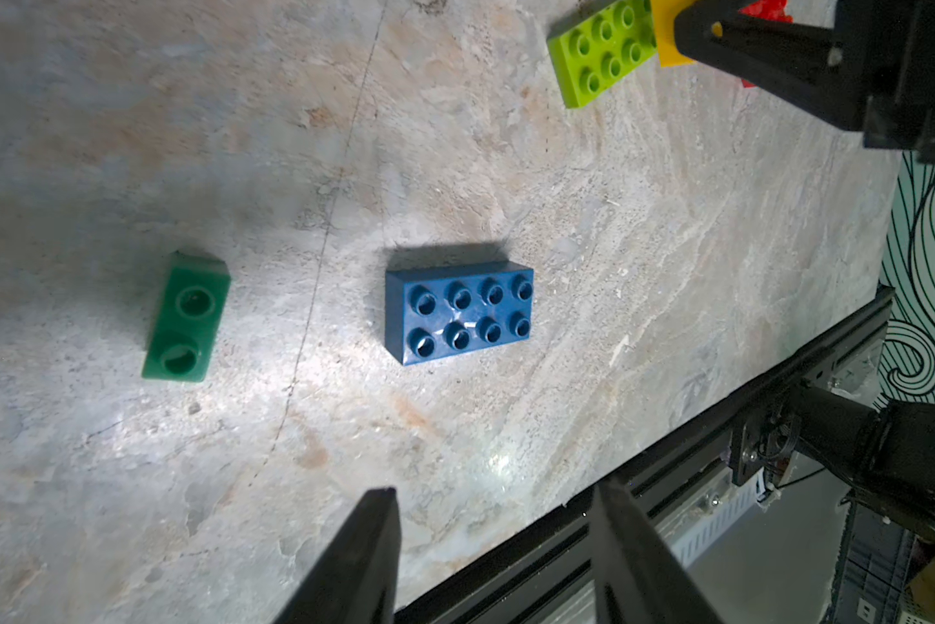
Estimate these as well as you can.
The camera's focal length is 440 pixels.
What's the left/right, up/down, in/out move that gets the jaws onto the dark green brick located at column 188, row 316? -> Left by 84 millimetres; up by 21 millimetres; forward by 39 millimetres.
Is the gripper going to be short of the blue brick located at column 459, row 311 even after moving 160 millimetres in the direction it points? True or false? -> False.
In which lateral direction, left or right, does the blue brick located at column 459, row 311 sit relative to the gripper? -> Left.
